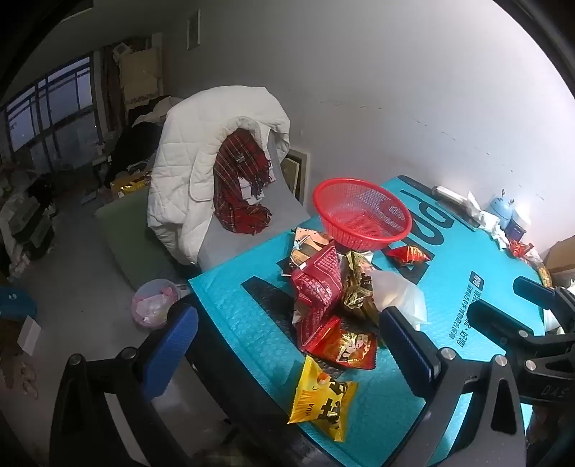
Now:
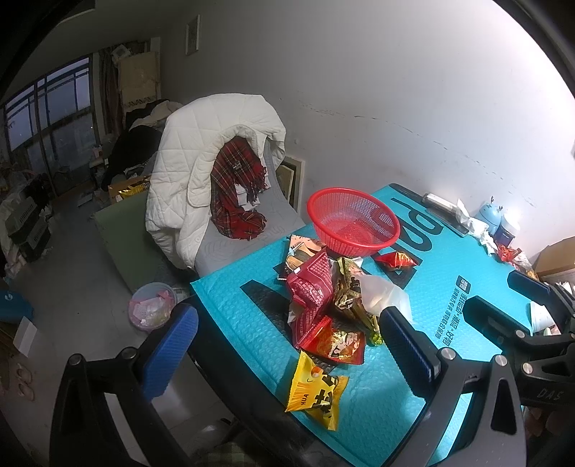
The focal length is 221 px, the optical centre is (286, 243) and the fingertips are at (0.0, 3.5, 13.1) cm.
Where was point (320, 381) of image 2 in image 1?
[327, 389]
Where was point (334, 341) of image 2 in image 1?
[343, 344]
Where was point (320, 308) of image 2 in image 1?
[328, 307]
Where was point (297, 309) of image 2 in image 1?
[302, 309]
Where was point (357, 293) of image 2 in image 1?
[368, 290]
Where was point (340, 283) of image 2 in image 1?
[349, 280]
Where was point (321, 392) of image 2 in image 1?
[327, 402]
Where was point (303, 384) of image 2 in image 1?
[308, 392]
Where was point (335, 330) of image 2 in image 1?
[343, 331]
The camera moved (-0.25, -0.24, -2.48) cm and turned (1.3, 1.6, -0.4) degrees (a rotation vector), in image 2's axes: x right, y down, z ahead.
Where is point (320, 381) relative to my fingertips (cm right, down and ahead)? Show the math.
In image 1: (327, 389)
Lens distortion: too large to triangulate
Depth ~ 19.1 cm
Right of the camera ~ 3.4 cm
Down from the camera ~ 14.0 cm
Offset = (right, down, depth) - fingertips = (3.4, 14.0, 19.1) - (0.0, 3.5, 13.1) = (3.4, 10.5, 6.0) cm
Between the fingers? no
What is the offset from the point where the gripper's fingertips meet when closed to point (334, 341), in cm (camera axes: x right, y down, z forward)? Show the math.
In image 1: (343, 344)
Lens distortion: too large to triangulate
Depth ~ 23.7 cm
Right of the camera ~ 5.6 cm
Down from the camera ~ 11.6 cm
Offset = (right, down, depth) - fingertips = (5.6, 11.6, 23.7) - (0.0, 3.5, 13.1) = (5.6, 8.1, 10.6) cm
Between the fingers? no
